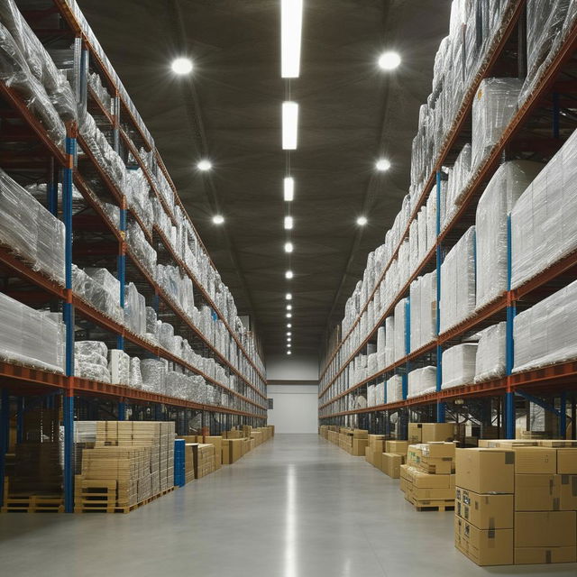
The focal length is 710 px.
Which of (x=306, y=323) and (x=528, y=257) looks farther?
(x=306, y=323)

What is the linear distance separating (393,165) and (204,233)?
8.08 meters

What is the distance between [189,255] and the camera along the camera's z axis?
16344mm

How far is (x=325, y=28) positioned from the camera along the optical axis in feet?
37.0

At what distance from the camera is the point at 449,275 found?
372 inches

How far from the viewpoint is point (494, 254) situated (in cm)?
739

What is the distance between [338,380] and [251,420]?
10131 mm

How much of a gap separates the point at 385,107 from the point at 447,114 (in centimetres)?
459

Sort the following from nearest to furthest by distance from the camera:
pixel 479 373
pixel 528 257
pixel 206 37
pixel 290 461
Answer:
pixel 528 257, pixel 479 373, pixel 206 37, pixel 290 461

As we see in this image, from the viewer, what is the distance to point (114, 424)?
962 cm

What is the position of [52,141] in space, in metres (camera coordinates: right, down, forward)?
(-2.62, -1.63, 7.93)

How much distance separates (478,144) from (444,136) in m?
1.95

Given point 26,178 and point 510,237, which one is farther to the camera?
point 26,178

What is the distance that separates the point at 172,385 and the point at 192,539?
24.6 feet

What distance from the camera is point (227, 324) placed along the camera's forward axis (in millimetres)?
24328

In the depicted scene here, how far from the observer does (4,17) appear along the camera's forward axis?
6594mm

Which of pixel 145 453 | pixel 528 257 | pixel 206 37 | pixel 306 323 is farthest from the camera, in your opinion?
pixel 306 323

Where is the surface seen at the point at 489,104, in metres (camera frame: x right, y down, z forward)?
(2.13, -1.95, 7.55)

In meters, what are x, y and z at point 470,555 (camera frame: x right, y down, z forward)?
(1.46, 2.15, 5.75)

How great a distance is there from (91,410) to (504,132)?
9.78m

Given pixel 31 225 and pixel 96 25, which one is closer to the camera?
pixel 31 225

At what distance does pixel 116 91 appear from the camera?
1054cm

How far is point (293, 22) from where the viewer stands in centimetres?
938
